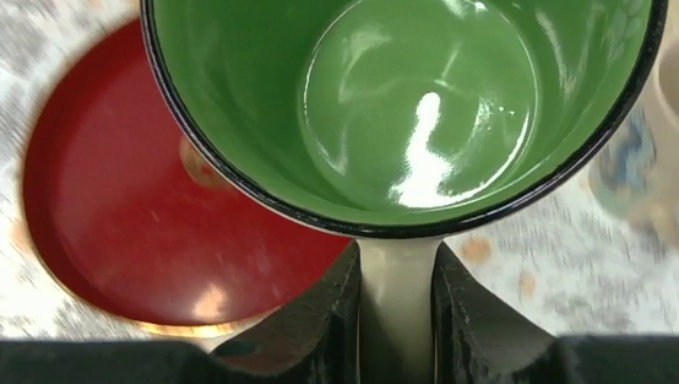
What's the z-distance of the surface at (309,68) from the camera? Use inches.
About 6.4 inches.
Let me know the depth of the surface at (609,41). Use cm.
About 11.0 centimeters.
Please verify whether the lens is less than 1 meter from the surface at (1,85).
Yes.
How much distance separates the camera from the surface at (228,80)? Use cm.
About 13.1 centimeters.
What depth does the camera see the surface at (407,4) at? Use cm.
About 15.8 centimeters.
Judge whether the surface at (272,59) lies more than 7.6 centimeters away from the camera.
Yes.
